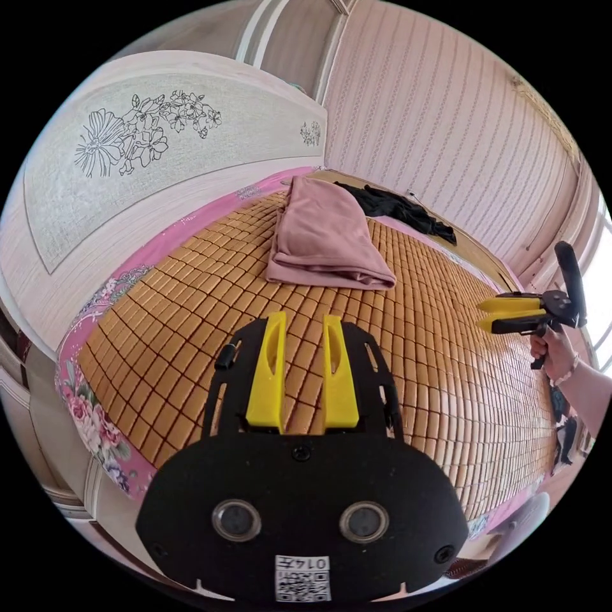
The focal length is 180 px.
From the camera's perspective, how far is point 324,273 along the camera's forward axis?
0.403m

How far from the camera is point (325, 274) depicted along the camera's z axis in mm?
398
